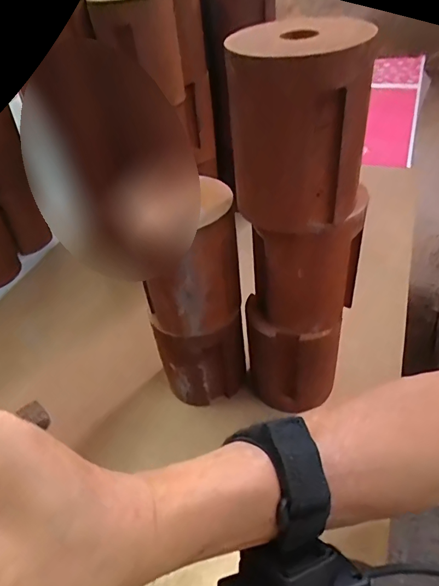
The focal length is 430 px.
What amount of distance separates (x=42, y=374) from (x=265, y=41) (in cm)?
39.4

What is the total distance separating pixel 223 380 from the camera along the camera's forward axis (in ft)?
1.313

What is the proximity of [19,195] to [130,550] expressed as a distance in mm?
538

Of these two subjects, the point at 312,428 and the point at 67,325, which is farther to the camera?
the point at 67,325

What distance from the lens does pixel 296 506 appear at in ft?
0.627

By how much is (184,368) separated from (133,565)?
22.6 cm

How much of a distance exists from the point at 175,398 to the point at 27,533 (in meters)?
0.295

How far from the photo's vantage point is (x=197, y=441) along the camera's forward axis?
1.296ft

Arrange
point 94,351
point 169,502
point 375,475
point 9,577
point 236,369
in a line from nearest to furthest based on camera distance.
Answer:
1. point 9,577
2. point 169,502
3. point 375,475
4. point 236,369
5. point 94,351

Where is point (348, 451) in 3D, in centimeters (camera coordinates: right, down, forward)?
(6.5, 7.9, 21.6)

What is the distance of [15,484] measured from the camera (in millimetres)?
130

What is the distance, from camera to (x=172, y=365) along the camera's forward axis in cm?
38.0

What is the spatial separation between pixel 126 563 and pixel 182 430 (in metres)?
0.256

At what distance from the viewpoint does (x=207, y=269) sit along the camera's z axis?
301 mm

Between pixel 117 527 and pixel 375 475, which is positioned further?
pixel 375 475

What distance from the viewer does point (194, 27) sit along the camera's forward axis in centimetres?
46.5

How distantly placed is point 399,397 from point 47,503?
0.192 metres

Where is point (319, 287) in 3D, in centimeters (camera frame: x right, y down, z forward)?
(7.1, -0.4, 30.7)

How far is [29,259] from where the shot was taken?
0.612 metres

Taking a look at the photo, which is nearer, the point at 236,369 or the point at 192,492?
the point at 192,492

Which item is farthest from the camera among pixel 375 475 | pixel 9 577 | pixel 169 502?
pixel 375 475

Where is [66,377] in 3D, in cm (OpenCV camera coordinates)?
(-16.5, 9.1, 46.7)

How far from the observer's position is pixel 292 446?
205mm
